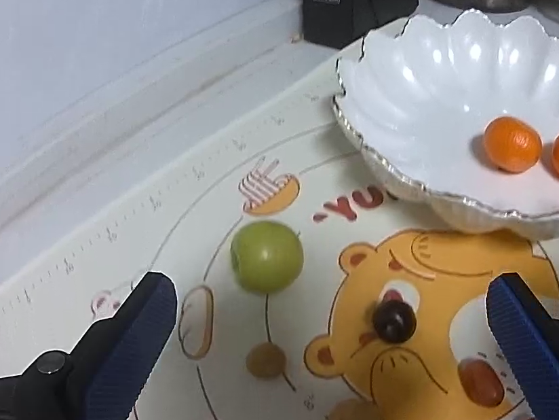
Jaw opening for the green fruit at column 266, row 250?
1.8in
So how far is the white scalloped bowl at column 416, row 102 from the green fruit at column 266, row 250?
8.8in
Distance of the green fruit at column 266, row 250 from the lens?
9.7in
